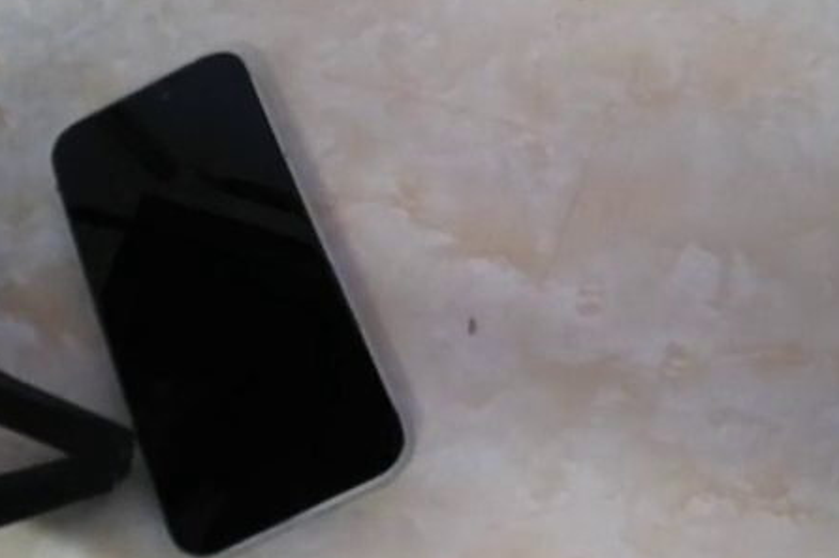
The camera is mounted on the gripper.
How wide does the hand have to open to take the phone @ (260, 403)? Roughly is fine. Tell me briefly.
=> The real-world width of the phone @ (260, 403) is close to 69 mm.
